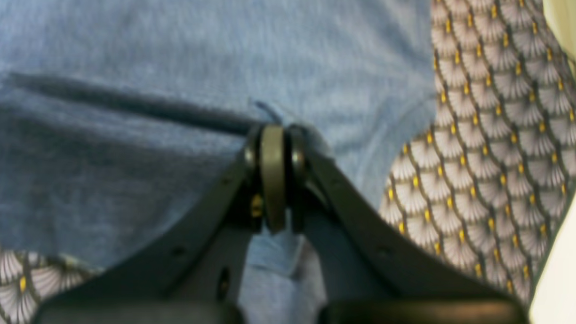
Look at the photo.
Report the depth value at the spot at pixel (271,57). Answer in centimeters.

Relative to the camera, the spot at pixel (271,57) sits at a depth of 18.6 cm.

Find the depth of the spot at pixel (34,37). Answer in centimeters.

Seen from the camera, the spot at pixel (34,37) lies at a depth of 14.1 cm.

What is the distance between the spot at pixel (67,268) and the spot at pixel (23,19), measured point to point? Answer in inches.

The spot at pixel (67,268) and the spot at pixel (23,19) are 5.6 in apart.

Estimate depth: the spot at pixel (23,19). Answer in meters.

The camera is separated from the spot at pixel (23,19) by 0.140 m.

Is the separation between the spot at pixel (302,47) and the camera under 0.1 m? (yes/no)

no

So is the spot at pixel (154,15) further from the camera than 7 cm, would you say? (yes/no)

yes

